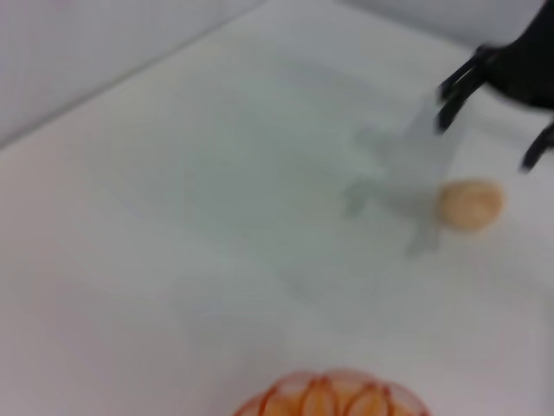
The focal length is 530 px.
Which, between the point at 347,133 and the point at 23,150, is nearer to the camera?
the point at 23,150

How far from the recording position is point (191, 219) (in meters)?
0.453

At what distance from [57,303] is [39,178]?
133 millimetres

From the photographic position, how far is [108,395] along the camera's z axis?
12.94 inches

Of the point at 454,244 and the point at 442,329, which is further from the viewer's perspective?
the point at 454,244

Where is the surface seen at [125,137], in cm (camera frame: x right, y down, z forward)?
(-14.2, -7.1, 51.6)

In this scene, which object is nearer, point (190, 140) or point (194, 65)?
point (190, 140)

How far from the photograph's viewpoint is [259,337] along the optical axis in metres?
0.381

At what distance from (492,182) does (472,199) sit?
11.5 cm

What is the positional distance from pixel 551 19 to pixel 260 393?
35.3 centimetres

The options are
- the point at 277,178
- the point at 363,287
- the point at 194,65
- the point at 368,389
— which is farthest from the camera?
the point at 194,65

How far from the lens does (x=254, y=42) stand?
0.726 m

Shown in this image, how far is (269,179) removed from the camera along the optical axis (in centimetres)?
51.5

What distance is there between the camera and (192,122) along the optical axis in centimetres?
55.8

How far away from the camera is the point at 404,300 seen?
437 mm

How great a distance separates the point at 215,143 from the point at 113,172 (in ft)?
0.368

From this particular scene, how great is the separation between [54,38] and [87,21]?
0.144 ft

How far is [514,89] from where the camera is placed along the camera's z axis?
0.429 meters

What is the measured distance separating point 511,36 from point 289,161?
51.8 cm

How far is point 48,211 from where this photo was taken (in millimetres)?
426

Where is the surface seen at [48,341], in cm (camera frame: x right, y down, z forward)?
(-14.5, 8.5, 34.7)

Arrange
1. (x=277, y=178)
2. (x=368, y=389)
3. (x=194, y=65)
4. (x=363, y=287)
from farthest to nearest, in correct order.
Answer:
(x=194, y=65), (x=277, y=178), (x=363, y=287), (x=368, y=389)

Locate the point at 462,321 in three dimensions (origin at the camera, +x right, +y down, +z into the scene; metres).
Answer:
(0.156, 0.091, 0.433)
